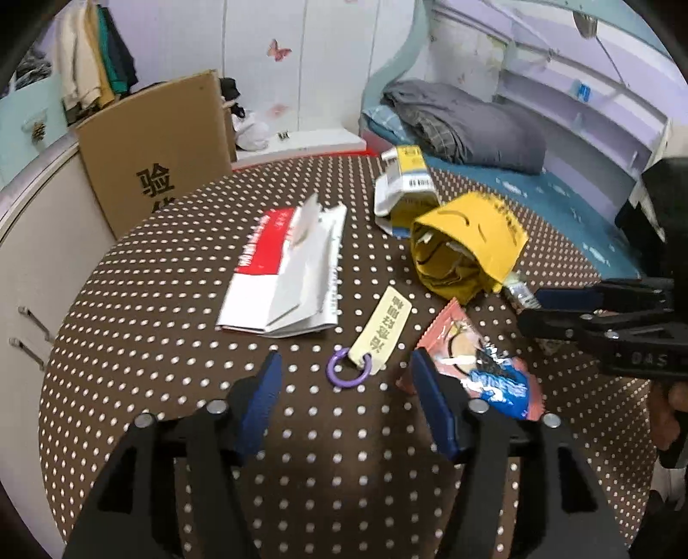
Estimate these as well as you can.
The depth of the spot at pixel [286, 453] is 0.10 meters.
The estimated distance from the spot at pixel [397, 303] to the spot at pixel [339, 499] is 0.11 meters.
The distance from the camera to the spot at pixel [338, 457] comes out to 0.10 meters.
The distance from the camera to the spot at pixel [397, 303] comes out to 0.16 meters.
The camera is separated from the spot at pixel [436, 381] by 0.09 meters.
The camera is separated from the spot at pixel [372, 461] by 0.10 meters.
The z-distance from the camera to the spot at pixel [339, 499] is 0.09 meters.
